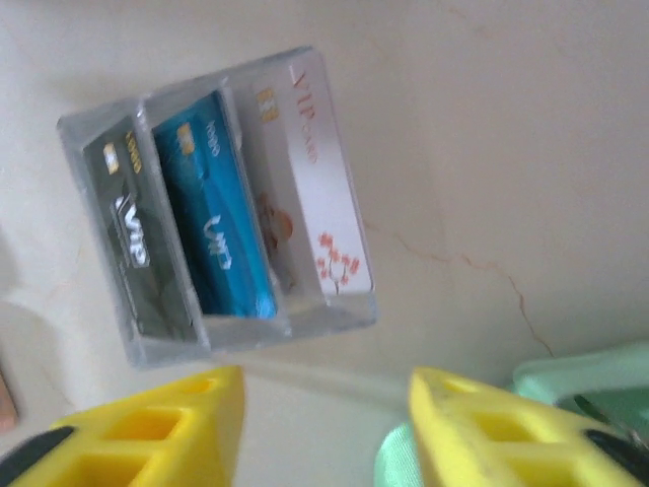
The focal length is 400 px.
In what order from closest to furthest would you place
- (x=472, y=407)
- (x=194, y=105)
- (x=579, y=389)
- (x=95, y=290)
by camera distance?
(x=472, y=407) < (x=194, y=105) < (x=579, y=389) < (x=95, y=290)

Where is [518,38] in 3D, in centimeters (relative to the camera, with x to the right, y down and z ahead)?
(10.1, -10.6, 20.4)

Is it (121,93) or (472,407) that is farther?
(121,93)

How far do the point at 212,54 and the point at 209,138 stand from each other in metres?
0.069

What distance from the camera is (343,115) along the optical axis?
0.658ft

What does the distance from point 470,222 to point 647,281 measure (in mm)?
112

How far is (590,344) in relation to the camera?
224 mm

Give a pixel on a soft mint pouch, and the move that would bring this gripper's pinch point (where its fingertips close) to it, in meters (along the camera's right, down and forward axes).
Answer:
(583,380), offset (0.118, 0.029, 0.086)

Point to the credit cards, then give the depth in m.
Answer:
[215, 241], 0.162 m

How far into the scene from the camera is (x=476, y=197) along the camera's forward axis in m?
0.211

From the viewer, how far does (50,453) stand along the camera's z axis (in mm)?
57

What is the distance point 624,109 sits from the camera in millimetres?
213

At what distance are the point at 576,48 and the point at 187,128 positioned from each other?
0.202m

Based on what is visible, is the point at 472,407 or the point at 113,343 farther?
the point at 113,343

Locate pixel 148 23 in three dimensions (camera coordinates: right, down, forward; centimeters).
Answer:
(-8.3, -10.5, 18.9)

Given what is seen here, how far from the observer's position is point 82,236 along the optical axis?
197 mm

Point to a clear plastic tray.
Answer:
(243, 334)

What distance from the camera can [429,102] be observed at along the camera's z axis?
204mm

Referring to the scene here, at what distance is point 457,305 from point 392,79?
12.4 centimetres

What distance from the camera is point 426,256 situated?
0.694 feet
